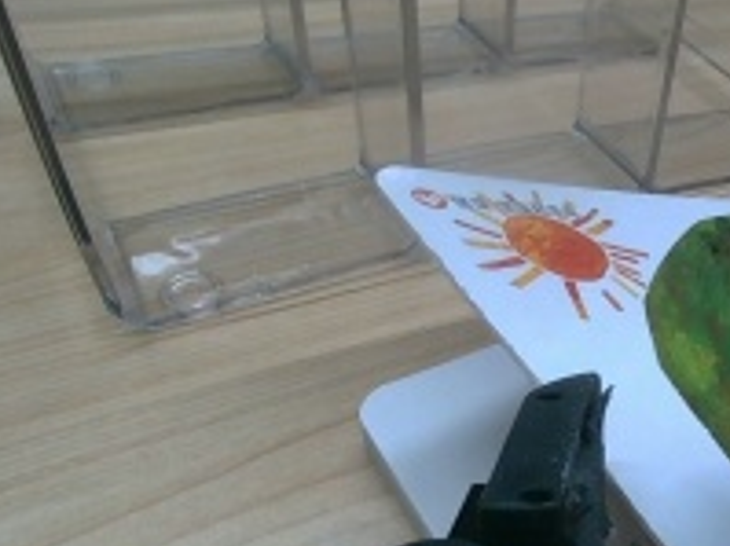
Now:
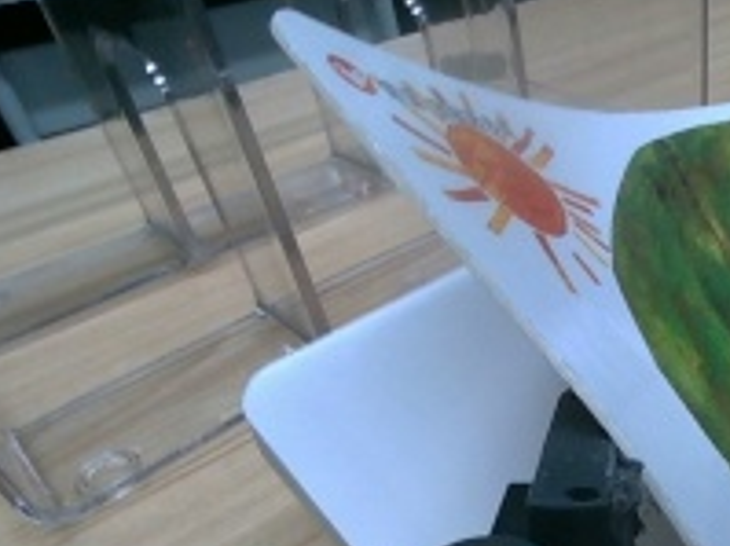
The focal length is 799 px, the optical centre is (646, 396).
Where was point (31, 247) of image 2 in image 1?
[147, 30]
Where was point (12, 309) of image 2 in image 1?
[122, 93]
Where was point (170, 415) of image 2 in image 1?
[257, 249]
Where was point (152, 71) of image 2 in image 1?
out of view
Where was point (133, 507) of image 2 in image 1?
[210, 330]
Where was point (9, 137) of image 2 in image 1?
out of view
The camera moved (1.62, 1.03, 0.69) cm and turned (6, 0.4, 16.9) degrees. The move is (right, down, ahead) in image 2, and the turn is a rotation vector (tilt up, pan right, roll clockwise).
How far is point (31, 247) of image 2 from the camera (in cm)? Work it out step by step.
Same point in image 1: (147, 30)
Lens distortion: too large to triangulate
Depth ≈ 30.4 cm
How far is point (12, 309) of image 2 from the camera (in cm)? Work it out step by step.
Same point in image 1: (122, 93)
Lens distortion: small
Without the rotation = (122, 93) rotated by (-6, -0.4, -16.9) degrees = (74, 344)
Disparity in x = 74 − 12 = 62 px
Pixels from centre = 74 − 646 = -572 px
Depth = (focal length × move right − pixels from centre × move ahead) ÷ disparity = (799 × 1.62 − (-572) × 0.69) ÷ 62 = (1294.38 − (-394.68)) ÷ 62 = 1689.06 ÷ 62 = 27.2 cm
